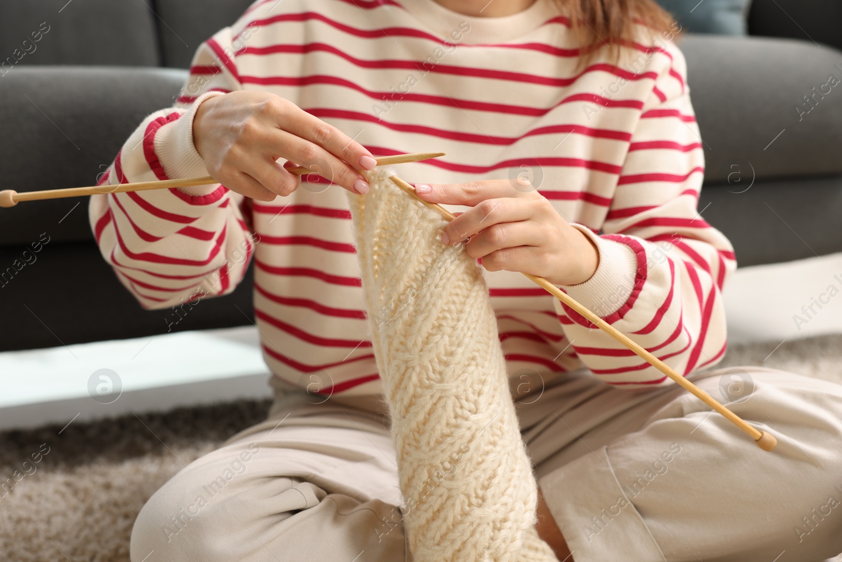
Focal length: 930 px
**Question:** What distance separates the wooden knitting needle at pixel 625,341 from the camera (millimetres)?
**Answer:** 630 mm from the camera.

**Question:** The spot at pixel 657,162 from the wooden knitting needle at pixel 625,341, distance (millimetres)?
**Answer:** It comes to 251 mm.

**Question:** Between the spot at pixel 546,351 and the spot at pixel 606,471, which is nearer the lens?
**Answer:** The spot at pixel 606,471 is nearer.

